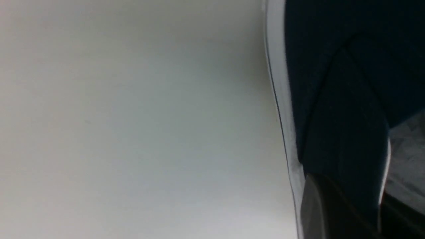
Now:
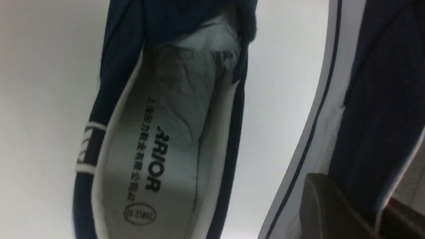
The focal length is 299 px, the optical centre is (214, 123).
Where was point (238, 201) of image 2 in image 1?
out of view
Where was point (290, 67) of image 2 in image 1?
out of view
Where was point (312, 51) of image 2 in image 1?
out of view
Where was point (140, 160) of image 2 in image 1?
out of view
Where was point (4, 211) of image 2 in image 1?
out of view
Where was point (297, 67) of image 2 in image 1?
out of view
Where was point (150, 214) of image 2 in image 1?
out of view
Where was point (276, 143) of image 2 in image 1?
out of view
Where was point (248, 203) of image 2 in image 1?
out of view
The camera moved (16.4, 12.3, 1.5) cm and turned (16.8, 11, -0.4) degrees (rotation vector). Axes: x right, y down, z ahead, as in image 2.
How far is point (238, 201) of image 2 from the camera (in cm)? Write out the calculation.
In image 1: out of view, so can't triangulate
Depth by eye ≈ 22.1 cm
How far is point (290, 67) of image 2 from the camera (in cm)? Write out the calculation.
In image 1: out of view, so can't triangulate
Depth by eye ≈ 25.9 cm
